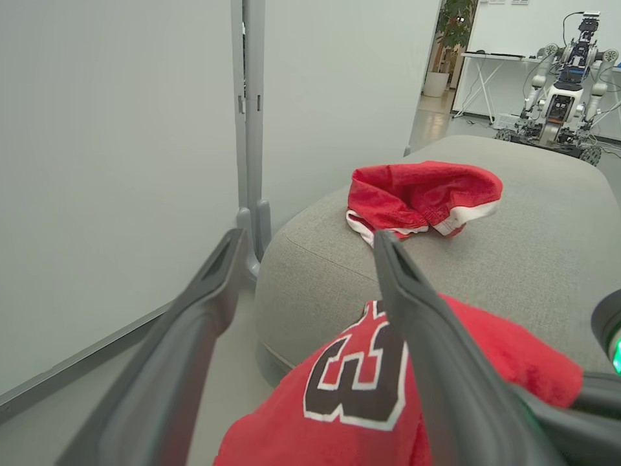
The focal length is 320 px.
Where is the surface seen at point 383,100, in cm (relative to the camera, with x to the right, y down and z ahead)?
(26.3, -47.7, 111.8)

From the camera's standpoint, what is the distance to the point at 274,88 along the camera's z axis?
27.63 inches

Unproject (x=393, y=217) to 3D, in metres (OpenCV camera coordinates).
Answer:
(0.119, -0.023, 0.450)

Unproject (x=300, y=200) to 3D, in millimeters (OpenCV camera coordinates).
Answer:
(-29, -100, 947)

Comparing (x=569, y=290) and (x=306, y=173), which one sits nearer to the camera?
(x=569, y=290)

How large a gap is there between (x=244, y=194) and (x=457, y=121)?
12.337ft

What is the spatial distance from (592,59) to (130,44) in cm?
241.5

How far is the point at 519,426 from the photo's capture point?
2.08 inches

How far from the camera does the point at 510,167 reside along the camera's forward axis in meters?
0.785

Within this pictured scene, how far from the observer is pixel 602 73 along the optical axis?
1.747m

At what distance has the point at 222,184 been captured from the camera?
685 millimetres

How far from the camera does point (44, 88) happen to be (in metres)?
0.382

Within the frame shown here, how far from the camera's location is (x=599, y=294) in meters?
0.384

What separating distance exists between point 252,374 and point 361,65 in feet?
2.900

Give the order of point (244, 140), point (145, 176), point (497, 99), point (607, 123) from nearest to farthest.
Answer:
point (145, 176)
point (244, 140)
point (607, 123)
point (497, 99)

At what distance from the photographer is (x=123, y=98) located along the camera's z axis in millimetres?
465

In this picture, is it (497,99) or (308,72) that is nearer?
(308,72)

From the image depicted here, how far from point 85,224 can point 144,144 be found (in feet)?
0.531

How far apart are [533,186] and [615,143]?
9.877 ft

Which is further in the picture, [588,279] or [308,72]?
[308,72]

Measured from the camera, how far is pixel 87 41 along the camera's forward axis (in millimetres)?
397

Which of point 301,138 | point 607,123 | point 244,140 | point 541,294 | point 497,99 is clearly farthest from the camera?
point 497,99

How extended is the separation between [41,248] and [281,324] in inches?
15.10
